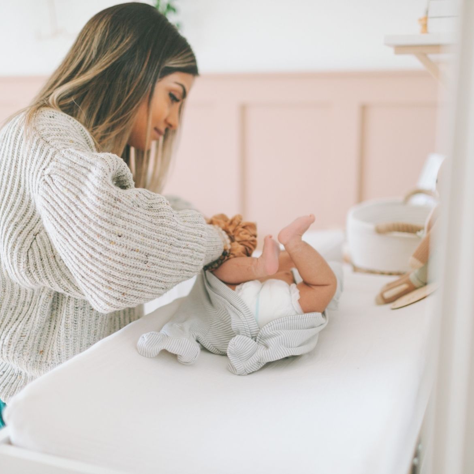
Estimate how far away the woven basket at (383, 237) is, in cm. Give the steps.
Edges: (346, 219), (427, 219)
True span ≈ 20.7 cm
Apparent span = 427 - 346 = 81 px
Focal length ≈ 530 px
Distance from the camera = focal length × true span / apparent span = 530 × 20.7 / 81 = 135.4 cm
